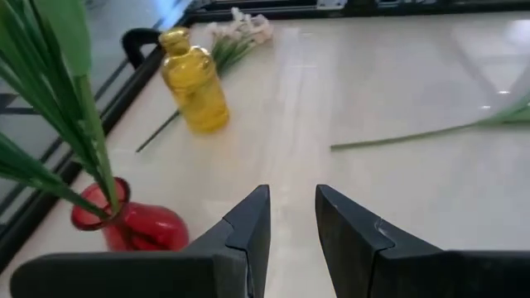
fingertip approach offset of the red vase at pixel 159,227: 4 inches.
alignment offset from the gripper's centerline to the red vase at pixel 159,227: Left by 4 inches, then down by 3 inches.
